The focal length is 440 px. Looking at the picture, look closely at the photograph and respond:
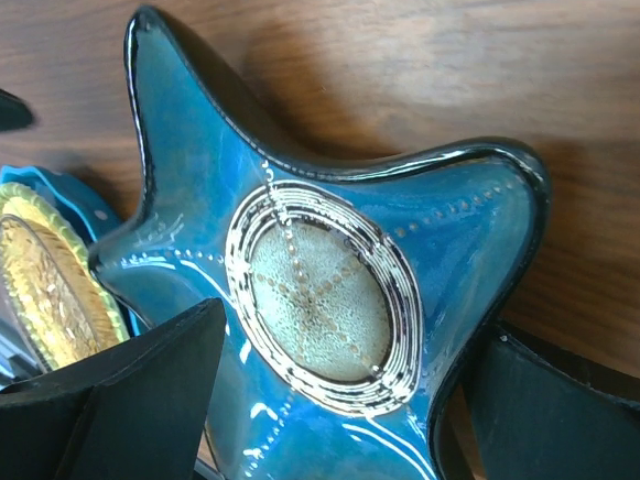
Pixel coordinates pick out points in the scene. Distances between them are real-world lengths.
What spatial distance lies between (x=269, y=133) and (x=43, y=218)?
0.620 feet

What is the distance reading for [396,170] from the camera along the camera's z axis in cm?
10.6

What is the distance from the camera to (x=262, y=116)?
0.512 ft

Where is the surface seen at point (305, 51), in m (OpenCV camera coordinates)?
(-0.005, -0.066, 0.153)

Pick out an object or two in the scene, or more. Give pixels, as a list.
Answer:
- plate (321, 303)

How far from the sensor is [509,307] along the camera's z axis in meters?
0.137

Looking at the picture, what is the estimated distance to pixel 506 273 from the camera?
94mm

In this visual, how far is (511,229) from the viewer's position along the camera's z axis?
0.293 feet

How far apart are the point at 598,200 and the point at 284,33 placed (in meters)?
0.116

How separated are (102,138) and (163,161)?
0.378ft

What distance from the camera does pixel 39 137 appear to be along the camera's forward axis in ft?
1.014

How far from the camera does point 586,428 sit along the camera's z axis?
0.064 meters

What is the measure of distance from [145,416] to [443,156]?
0.277 feet

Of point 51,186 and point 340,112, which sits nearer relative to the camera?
point 340,112

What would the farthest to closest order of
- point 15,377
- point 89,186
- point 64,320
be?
point 15,377, point 64,320, point 89,186

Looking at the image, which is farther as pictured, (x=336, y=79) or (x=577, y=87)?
(x=336, y=79)

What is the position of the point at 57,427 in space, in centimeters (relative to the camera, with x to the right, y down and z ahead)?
(-3.8, 2.7, 6.2)

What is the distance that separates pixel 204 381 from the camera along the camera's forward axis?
126 mm
